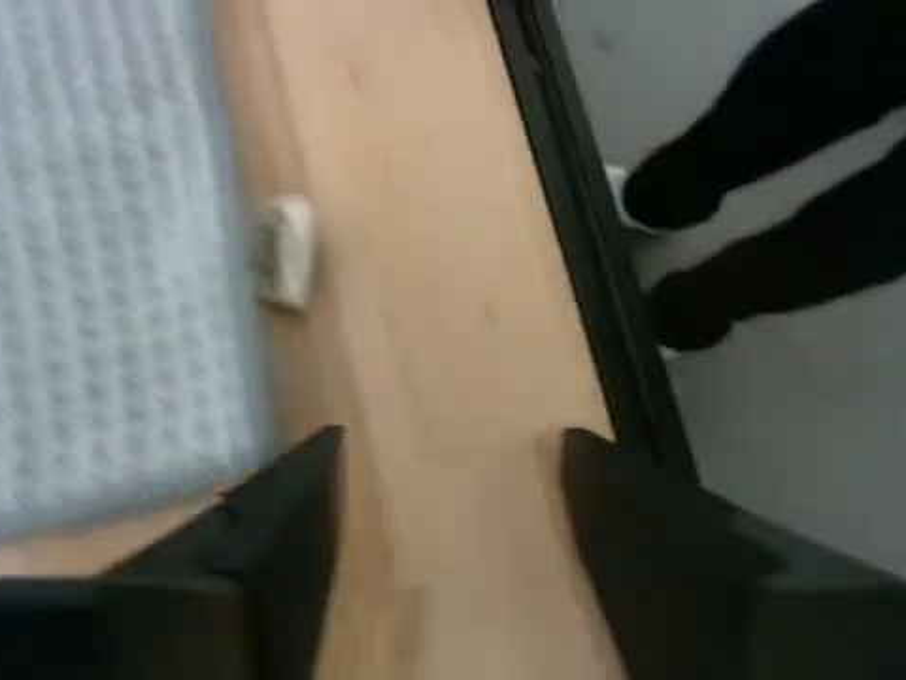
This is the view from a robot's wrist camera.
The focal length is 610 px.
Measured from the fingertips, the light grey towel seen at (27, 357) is 9.6 cm away.
